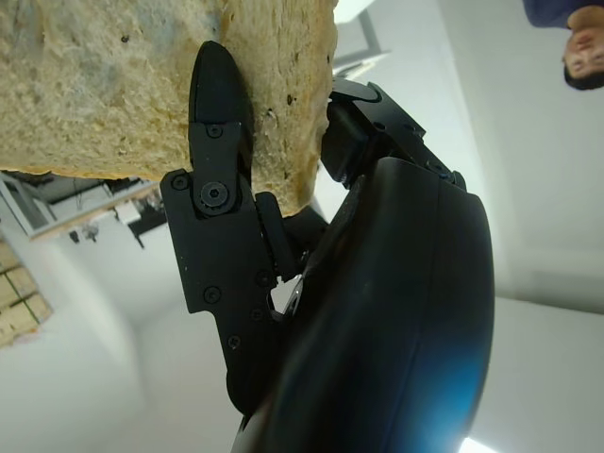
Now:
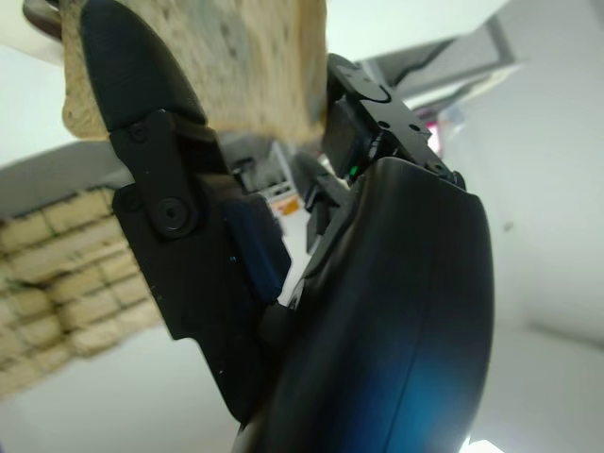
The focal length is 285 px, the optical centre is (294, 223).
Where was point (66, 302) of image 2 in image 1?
out of view
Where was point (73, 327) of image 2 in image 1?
out of view
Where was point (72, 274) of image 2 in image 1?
out of view
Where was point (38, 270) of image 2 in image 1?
out of view
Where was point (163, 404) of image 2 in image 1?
[48, 429]
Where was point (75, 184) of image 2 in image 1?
out of view
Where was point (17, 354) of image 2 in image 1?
out of view
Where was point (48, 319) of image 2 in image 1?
out of view
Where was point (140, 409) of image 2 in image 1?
[19, 441]
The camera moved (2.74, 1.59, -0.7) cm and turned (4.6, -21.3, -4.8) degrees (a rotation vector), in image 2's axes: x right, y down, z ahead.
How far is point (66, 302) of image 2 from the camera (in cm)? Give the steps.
In image 1: out of view, so can't triangulate
Depth ≈ 221.3 cm
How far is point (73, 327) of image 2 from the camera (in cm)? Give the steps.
In image 1: out of view, so can't triangulate
Depth ≈ 218.3 cm
